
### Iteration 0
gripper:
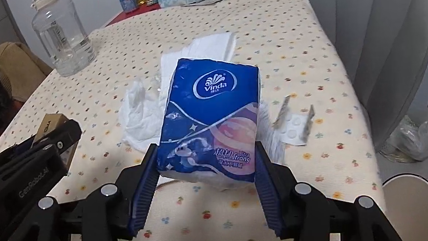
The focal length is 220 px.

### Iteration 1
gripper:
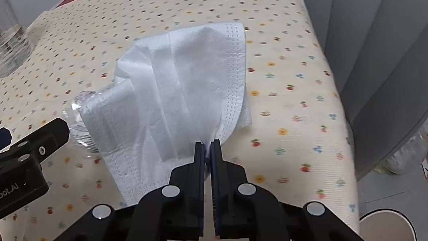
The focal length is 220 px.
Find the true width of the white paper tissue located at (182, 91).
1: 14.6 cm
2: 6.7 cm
2
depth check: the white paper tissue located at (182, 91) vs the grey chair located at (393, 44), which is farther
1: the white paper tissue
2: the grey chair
2
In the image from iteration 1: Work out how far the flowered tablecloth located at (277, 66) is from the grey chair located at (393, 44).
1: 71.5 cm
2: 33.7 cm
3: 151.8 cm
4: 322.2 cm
2
